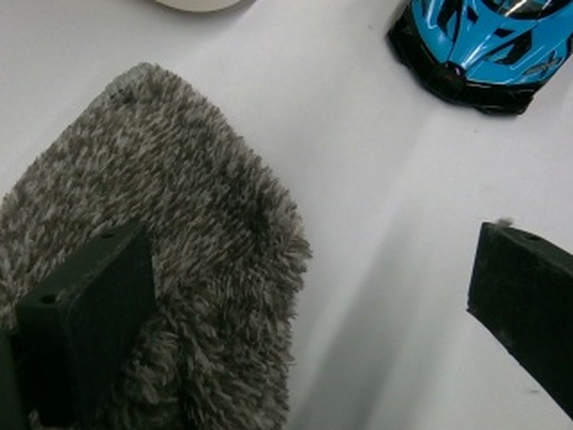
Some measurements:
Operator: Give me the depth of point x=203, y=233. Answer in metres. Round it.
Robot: Around 0.13 metres.
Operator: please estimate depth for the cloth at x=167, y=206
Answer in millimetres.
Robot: I'd say 132 millimetres.
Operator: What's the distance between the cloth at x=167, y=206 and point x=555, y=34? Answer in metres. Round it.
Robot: Approximately 0.16 metres.
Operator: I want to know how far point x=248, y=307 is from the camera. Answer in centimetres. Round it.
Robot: Close to 11 centimetres.
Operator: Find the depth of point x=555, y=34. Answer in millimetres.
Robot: The camera is 156 millimetres from point x=555, y=34.
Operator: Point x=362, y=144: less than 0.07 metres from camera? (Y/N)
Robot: N
